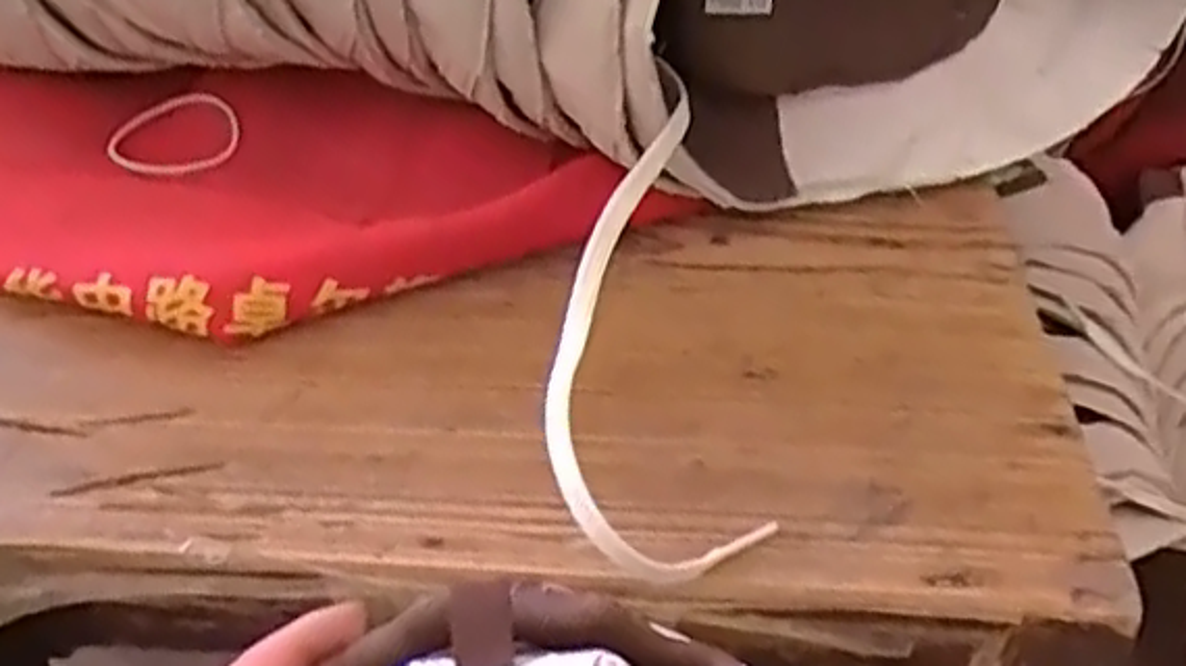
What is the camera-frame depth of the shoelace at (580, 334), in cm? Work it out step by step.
Edges: (655, 59), (758, 542)
Actual span across the line of sight ≈ 15.5 cm
Span in the image = sqrt((758 - 655)^2 + (542 - 59)^2) = 494 px
Focal length ≈ 1190 px
Depth = focal length * actual span / span in the image = 1190 * 15.5 / 494 = 37.3 cm
